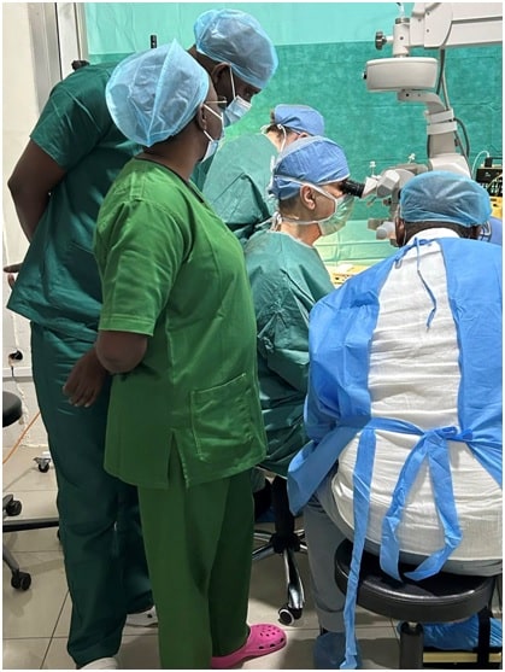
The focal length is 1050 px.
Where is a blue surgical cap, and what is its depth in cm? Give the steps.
Location: (156, 93)
Opposite edges: (117, 126), (195, 60)
Size in the image = sqrt((195 - 117)**2 + (126 - 60)**2) = 102 px
True size ~ 24.6 cm
Distance = focal length * true size / size in the image = 1050 * 24.6 / 102 = 253.2 cm
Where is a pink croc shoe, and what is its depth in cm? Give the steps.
Location: (253, 646)
Opposite edges: (211, 667), (282, 630)
Size in the image = sqrt((282 - 211)**2 + (667 - 630)**2) = 80 px
True size ~ 23.8 cm
Distance = focal length * true size / size in the image = 1050 * 23.8 / 80 = 312.4 cm
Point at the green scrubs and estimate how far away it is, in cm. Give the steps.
Location: (56, 354)
Opposite edges: (65, 79), (94, 658)
Size in the image = sqrt((94 - 65)**2 + (658 - 79)**2) = 580 px
True size ~ 157.0 cm
Distance = focal length * true size / size in the image = 1050 * 157.0 / 580 = 284.2 cm
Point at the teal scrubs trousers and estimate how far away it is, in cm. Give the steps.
Location: (89, 507)
Opposite edges: (56, 333), (116, 652)
Size in the image = sqrt((116 - 56)**2 + (652 - 333)**2) = 325 px
True size ~ 90.2 cm
Distance = focal length * true size / size in the image = 1050 * 90.2 / 325 = 291.4 cm
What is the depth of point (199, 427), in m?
2.623
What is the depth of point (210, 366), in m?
2.615
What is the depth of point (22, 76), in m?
4.194
